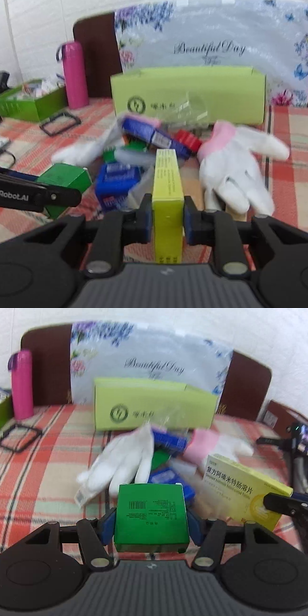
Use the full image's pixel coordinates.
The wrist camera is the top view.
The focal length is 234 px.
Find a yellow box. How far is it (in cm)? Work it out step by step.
Pixel: (167, 207)
Opposite edges: (152, 206), (183, 206)
Size in the image = 183 - 152 = 31 px
True size ~ 1.5 cm
Depth = focal length * true size / size in the image = 234 * 1.5 / 31 = 11.3 cm
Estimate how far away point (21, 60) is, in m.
0.790
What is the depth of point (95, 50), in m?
0.629
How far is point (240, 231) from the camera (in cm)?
8.4
